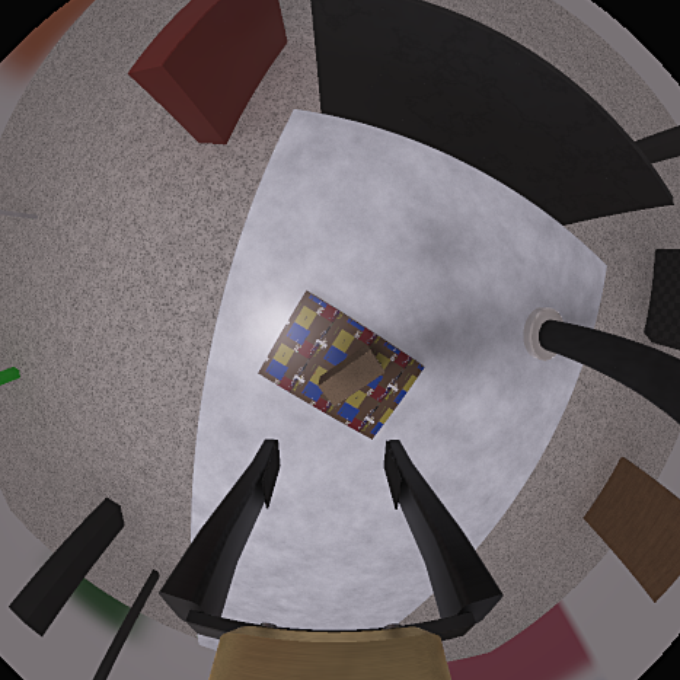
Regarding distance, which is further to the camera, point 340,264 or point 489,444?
point 489,444

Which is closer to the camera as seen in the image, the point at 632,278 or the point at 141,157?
the point at 141,157

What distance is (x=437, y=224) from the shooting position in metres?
0.364

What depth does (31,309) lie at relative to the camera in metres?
1.057

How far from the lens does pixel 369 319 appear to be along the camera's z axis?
0.384 meters

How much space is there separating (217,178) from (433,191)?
107.6 centimetres

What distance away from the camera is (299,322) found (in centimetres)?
36.8

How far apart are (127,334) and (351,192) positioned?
134.0 cm

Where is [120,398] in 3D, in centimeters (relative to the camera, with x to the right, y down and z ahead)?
(-121.9, 30.1, 116.5)

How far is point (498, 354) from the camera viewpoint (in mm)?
395

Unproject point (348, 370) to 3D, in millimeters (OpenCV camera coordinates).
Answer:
(11, 37, 335)

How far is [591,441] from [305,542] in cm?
204.8

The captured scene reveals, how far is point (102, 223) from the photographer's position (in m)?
1.013

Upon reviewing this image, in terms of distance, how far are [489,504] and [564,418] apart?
4.284 feet

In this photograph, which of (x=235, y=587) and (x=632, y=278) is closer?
(x=235, y=587)

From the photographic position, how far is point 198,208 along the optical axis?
103.4cm

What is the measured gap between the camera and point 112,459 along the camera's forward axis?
123.0cm
